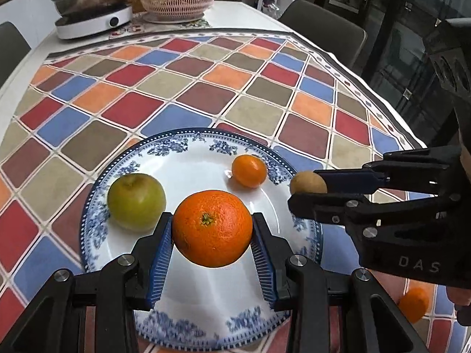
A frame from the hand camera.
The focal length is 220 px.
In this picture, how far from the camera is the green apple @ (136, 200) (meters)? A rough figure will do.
Approx. 0.16 m
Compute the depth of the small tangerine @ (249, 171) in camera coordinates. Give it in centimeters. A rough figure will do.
Approx. 21 cm
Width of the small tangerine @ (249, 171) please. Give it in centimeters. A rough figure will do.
Approx. 4 cm
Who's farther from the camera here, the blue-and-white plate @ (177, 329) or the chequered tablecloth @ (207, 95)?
The chequered tablecloth
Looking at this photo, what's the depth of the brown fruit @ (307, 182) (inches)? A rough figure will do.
Approx. 5 in
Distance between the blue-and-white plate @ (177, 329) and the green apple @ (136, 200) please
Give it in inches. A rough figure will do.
Approx. 4 in
